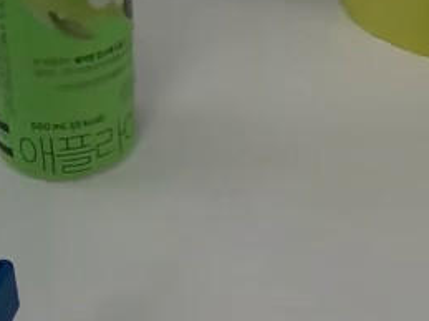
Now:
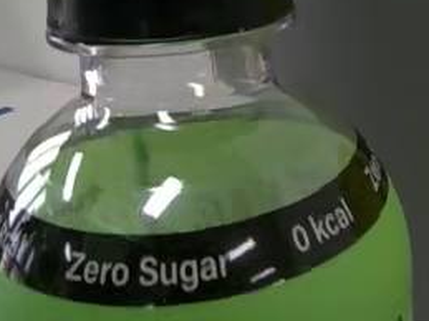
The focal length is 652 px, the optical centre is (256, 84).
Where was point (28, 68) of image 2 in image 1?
out of view
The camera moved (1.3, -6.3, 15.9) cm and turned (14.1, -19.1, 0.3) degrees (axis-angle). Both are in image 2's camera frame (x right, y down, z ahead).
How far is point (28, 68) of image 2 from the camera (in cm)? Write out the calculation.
Same point in image 1: out of view, so can't triangulate
Estimated depth ≈ 73.6 cm
